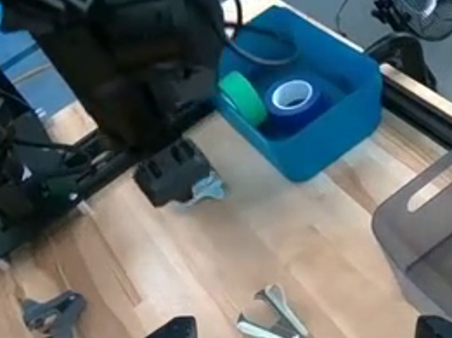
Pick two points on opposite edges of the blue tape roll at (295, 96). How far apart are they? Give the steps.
Actual span: about 6.0 cm
Edge pixels: (270, 118), (317, 86)
Span in pixels = sqrt((317 - 270)^2 + (118 - 86)^2) = 57 px
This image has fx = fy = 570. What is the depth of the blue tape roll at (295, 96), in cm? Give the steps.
Depth = focal length * actual span / span in pixels = 570 * 6.0 / 57 = 60.0 cm
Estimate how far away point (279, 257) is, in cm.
50.7
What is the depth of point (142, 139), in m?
0.46
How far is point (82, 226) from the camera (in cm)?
61.2
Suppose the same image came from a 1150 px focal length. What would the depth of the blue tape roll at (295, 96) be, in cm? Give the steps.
Depth = focal length * actual span / span in pixels = 1150 * 6.0 / 57 = 121.1 cm
